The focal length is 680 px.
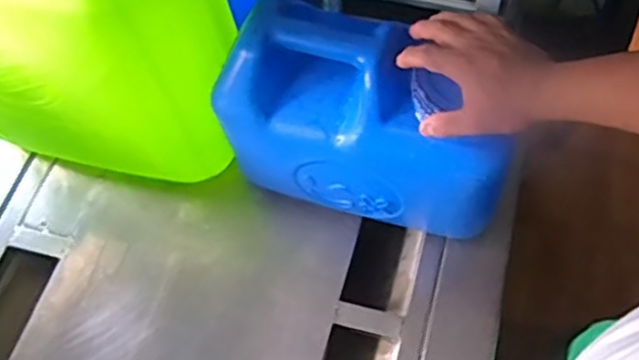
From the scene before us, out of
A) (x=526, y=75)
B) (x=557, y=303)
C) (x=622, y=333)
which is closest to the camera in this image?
(x=622, y=333)

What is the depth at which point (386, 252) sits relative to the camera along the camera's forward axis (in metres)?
0.891

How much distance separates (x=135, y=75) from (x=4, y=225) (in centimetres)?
36.2

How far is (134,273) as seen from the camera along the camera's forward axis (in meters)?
0.863

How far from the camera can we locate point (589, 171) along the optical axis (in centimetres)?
146.4

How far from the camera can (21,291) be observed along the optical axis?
869mm

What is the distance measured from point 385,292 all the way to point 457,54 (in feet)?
1.295

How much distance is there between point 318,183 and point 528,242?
0.897m

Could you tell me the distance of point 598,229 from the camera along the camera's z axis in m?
1.534

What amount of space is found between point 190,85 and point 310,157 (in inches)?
5.68

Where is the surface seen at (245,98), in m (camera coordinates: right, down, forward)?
(-0.071, -0.083, 0.690)

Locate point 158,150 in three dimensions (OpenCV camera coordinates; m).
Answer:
(-0.181, -0.036, 0.811)

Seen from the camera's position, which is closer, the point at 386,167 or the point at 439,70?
the point at 439,70

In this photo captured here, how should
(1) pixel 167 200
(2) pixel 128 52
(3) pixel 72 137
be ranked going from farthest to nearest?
1. (1) pixel 167 200
2. (3) pixel 72 137
3. (2) pixel 128 52

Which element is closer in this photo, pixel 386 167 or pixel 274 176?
pixel 386 167

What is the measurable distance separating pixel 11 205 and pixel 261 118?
404 mm

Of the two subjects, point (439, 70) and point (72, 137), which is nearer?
point (439, 70)

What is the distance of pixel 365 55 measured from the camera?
652 mm

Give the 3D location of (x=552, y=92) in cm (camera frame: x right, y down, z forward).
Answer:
(19.2, -7.1, 53.4)

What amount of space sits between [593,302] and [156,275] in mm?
977

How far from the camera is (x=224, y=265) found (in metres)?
0.855

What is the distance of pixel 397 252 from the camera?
2.920ft

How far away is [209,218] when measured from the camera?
34.71 inches
